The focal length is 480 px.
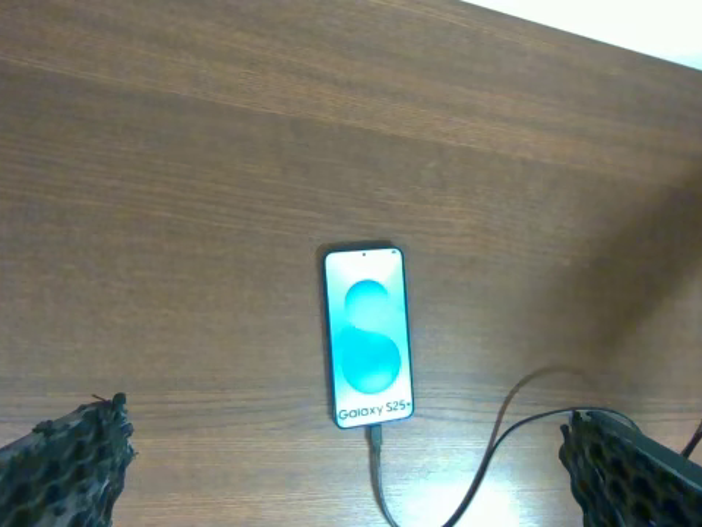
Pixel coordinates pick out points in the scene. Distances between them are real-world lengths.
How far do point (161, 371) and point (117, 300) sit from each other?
6.7cm

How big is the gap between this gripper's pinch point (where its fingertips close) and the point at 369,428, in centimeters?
36.0

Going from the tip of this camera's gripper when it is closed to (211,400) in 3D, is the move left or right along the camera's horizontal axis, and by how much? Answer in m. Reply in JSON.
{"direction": "left", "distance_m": 0.117}

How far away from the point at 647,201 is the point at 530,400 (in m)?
0.269

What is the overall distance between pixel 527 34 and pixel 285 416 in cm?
45.7

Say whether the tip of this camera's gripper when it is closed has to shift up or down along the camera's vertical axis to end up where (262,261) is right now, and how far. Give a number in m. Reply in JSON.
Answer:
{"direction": "up", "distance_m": 0.036}

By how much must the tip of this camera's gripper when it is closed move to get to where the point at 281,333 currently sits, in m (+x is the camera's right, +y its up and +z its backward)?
(-0.061, -0.027, -0.321)

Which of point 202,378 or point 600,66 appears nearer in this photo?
point 202,378

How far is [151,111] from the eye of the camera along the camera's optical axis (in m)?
0.392

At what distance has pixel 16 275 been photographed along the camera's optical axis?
361mm

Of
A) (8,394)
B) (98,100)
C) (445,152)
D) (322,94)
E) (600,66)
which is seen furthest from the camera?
(600,66)

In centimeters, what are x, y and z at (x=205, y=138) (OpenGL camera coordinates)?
(-12.3, 10.6, -40.4)

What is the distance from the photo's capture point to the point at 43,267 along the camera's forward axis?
366 millimetres

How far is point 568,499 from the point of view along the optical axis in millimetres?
494

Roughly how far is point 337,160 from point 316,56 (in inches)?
3.81

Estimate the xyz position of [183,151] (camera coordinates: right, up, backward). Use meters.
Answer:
(-0.140, 0.094, -0.399)

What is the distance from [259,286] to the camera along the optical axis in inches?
16.23

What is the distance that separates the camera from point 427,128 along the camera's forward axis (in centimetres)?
46.3

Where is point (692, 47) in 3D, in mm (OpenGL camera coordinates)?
(386, 244, -526)

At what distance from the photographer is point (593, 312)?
0.511 m

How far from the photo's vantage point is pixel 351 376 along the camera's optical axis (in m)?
0.421

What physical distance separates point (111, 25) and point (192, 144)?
112mm

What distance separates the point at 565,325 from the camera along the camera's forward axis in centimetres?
50.0

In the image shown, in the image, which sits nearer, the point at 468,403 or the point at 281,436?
the point at 281,436

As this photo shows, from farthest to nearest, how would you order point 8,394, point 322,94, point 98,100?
point 322,94 → point 98,100 → point 8,394

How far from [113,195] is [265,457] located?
0.252 metres

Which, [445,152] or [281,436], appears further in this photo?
[445,152]
